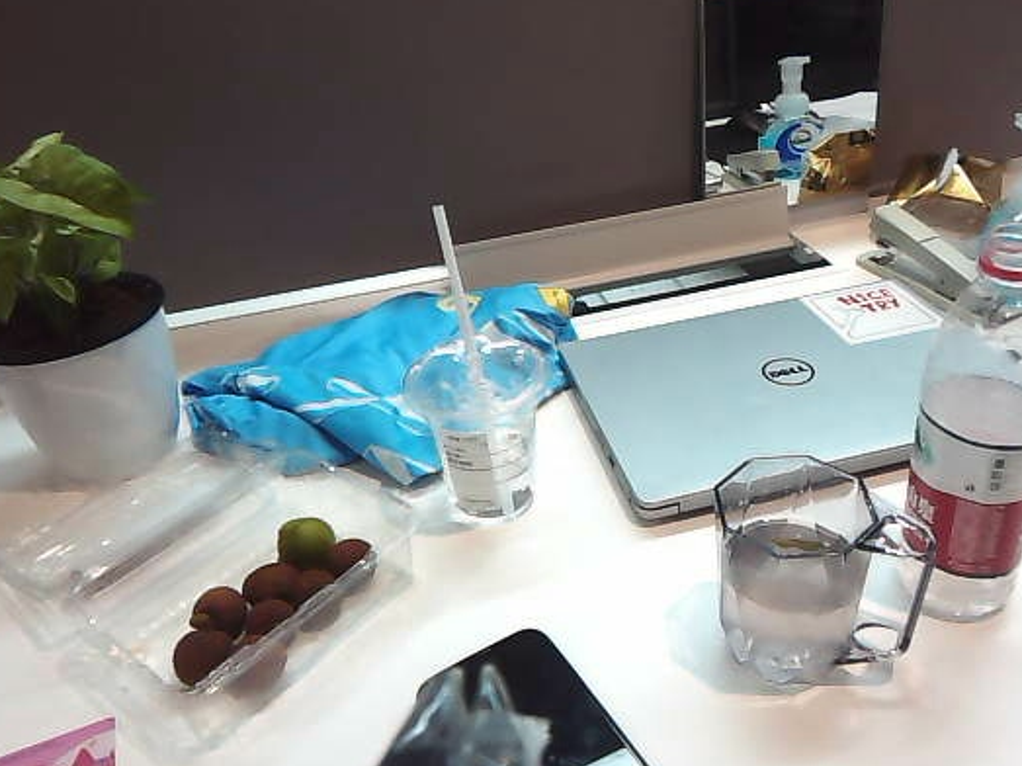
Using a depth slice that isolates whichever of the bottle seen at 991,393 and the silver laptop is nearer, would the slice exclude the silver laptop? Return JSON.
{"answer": "yes"}
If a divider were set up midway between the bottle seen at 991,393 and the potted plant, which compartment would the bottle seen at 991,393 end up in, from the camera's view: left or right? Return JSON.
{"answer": "right"}
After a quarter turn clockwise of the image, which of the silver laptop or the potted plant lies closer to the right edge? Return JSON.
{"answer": "the potted plant"}
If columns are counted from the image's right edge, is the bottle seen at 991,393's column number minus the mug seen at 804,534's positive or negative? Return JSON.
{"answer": "negative"}
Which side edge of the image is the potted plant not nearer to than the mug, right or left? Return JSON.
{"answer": "right"}
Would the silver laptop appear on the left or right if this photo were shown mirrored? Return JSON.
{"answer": "left"}
